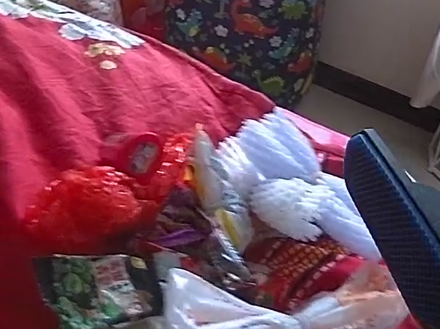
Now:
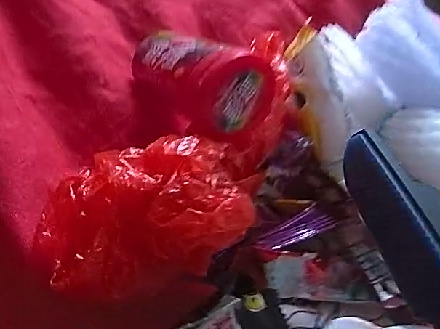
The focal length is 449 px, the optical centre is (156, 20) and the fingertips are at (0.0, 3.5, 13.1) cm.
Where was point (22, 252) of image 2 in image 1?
[15, 219]
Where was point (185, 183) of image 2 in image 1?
[102, 183]
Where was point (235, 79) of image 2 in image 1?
[139, 146]
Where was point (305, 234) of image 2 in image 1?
[181, 242]
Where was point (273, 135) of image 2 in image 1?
[167, 183]
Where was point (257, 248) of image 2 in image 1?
[149, 244]
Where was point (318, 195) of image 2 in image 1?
[195, 222]
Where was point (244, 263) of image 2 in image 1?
[140, 249]
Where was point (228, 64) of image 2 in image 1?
[136, 139]
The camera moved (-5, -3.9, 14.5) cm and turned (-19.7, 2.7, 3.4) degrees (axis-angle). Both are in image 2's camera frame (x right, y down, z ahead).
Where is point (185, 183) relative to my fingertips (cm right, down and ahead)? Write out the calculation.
Match in image 1: (102, 183)
Lens distortion: large, but it has little effect on this depth
Without the rotation = (102, 183) rotated by (19.7, -2.7, -3.4) degrees = (89, 26)
Parallax in y = 26 - 183 = -157 px
Pixels from centre = 26 - 20 = 6 px
Depth = (focal length · move down - pixels from centre · move ahead) / parallax = (449 · (-3.9) - 6 · 14.5) / (-157) = (-1751.1 - 87) / (-157) = -1838.1 / (-157) = 11.7 cm
Right of the camera ≈ 0.8 cm
Down from the camera ≈ 4.5 cm
From the fingertips = (right, down, depth) - fingertips = (0.8, 4.5, 11.7) - (0.0, 3.5, 13.1) = (0.8, 1.0, -1.4) cm
Between the fingers? yes
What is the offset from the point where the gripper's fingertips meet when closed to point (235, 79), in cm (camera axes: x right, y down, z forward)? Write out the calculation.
Match in image 1: (139, 146)
Lens distortion: small
Without the rotation = (139, 146) rotated by (19.7, -2.7, -3.4) degrees = (121, -10)
Parallax in x = 121 - 235 = -114 px
Pixels from centre = 121 - 156 = -35 px
Depth = (focal length · move right - pixels from centre · move ahead) / parallax = (449 · (-5) - (-35) · 14.5) / (-114) = (-2245 - (-507.5)) / (-114) = -1737.5 / (-114) = 15.2 cm
Right of the camera = (x - centre x) · depth / focal length = (235 - 156) · 15.2 / 449 = 2.7 cm
Down from the camera = (y - centre y) · depth / focal length = (79 - 20) · 15.2 / 449 = 2.0 cm
From the fingertips = (right, down, depth) - fingertips = (2.7, 2.0, 15.2) - (0.0, 3.5, 13.1) = (2.7, -1.5, 2.1) cm
Between the fingers? no
